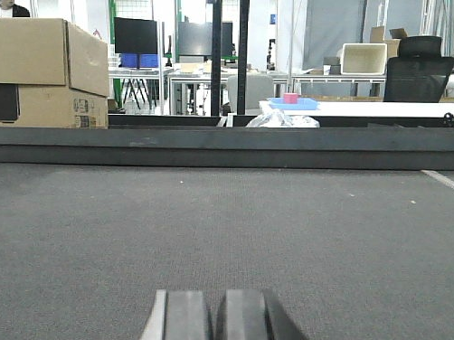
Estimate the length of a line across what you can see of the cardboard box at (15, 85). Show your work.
Physical span: about 21.2 cm
Edge pixels: (15, 126), (16, 19)
Span in the image = sqrt((16 - 15)^2 + (126 - 19)^2) = 107 px
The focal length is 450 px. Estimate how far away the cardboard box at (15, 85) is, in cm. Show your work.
Depth = focal length * physical span / span in the image = 450 * 21.2 / 107 = 89.2 cm
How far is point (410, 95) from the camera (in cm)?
269.9
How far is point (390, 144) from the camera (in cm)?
93.0
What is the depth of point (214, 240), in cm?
57.2
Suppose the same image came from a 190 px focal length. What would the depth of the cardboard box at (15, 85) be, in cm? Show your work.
Depth = focal length * physical span / span in the image = 190 * 21.2 / 107 = 37.6 cm
